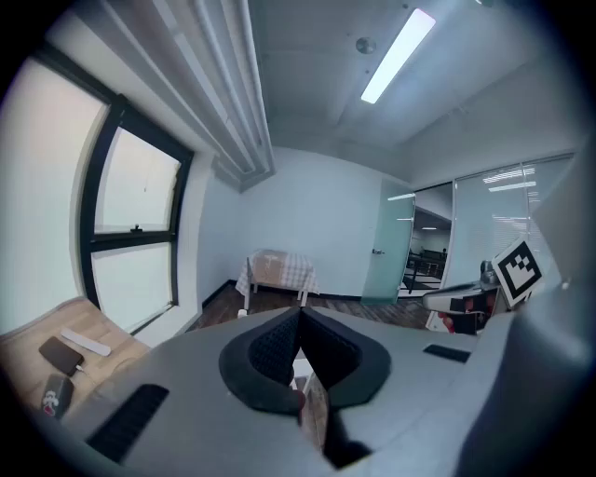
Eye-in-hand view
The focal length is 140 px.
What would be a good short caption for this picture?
Gripper's fisheye view of a bright room
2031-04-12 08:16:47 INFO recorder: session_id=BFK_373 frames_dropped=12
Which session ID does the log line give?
BFK_373
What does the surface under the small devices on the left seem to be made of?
It seems to be made of light-coloured wood.
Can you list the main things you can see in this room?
I can see a black-framed window, a table with a checked cloth, a glass door, a ceiling light, a black-and-white square marker, a wooden surface with small devices on it, and the dark jaws of a gripper.
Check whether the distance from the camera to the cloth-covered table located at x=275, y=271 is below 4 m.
yes
